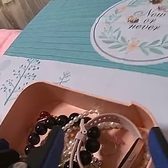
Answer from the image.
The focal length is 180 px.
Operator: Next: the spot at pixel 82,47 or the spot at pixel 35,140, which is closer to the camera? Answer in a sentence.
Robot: Comparing the spot at pixel 82,47 with the spot at pixel 35,140, the nearer to the camera is the spot at pixel 35,140.
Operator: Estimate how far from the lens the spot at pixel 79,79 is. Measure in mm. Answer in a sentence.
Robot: The depth of the spot at pixel 79,79 is 265 mm.
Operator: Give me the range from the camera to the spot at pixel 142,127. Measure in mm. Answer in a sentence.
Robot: The spot at pixel 142,127 lies at roughly 171 mm from the camera.
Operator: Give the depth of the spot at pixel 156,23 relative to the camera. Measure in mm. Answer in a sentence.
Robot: The scene depth at the spot at pixel 156,23 is 273 mm.
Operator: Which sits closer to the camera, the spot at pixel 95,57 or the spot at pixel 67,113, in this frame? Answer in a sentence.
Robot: Looking at the spot at pixel 95,57 and the spot at pixel 67,113, what sits nearer the lens is the spot at pixel 67,113.
